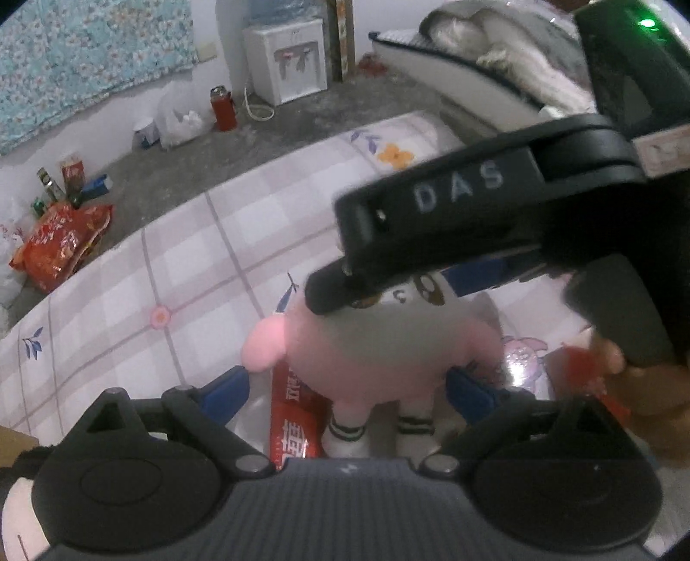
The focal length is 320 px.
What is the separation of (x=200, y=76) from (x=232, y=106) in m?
0.291

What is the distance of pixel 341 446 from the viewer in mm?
153

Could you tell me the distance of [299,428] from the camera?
0.540 ft

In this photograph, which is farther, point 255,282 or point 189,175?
point 189,175

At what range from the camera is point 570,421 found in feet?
0.215

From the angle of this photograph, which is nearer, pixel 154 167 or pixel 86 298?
pixel 86 298

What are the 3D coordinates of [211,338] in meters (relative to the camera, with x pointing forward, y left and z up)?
(0.212, 0.095, -0.035)

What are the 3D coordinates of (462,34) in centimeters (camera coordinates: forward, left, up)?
(25.9, -13.0, 28.6)

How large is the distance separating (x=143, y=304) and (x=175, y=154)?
1.120 metres

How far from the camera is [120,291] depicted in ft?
0.778

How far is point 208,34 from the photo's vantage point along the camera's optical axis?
940mm

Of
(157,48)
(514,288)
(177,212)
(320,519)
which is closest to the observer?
(320,519)

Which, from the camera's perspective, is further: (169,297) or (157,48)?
(157,48)

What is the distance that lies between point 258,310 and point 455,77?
1.029ft

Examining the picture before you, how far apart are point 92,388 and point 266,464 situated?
0.773 ft

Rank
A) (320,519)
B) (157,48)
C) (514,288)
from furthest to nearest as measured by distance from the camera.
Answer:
(157,48) → (514,288) → (320,519)

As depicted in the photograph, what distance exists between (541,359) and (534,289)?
0.056 m

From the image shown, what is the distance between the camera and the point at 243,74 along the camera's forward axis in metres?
1.183

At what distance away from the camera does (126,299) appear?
23.3cm

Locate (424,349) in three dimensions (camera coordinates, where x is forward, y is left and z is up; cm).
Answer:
(13.8, -3.4, -2.6)

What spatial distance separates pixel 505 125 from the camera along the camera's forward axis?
0.263m

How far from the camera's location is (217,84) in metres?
1.157

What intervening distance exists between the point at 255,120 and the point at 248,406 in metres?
1.246
